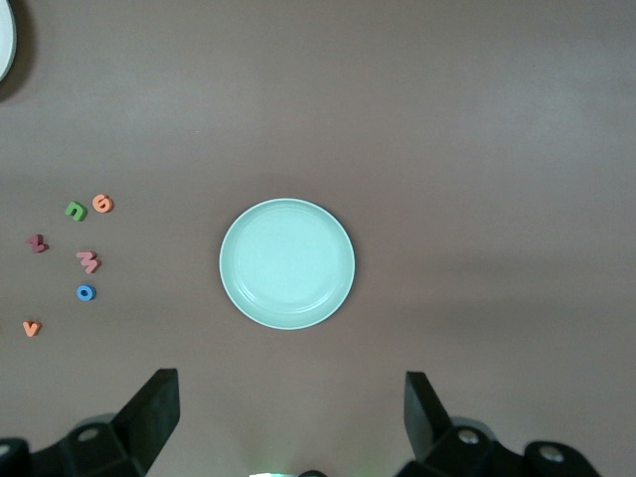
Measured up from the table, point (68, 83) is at 0 cm.
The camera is 57 cm above the table.
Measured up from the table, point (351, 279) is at 2 cm.
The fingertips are 42 cm off the table.
